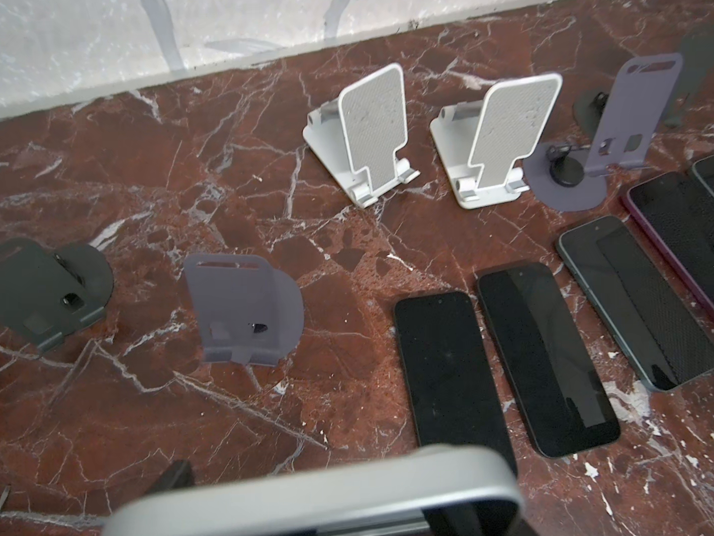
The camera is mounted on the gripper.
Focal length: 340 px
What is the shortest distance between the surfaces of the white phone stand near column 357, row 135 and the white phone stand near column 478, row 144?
~33 mm
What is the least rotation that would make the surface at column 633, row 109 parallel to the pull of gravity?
~33°
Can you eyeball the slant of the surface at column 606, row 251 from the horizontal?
~4°
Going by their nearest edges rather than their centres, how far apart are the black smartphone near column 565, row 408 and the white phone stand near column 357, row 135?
~112 mm
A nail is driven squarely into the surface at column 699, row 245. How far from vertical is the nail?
~2°
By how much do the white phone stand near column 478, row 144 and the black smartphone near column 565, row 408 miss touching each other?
~63 mm
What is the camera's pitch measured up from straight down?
~25°
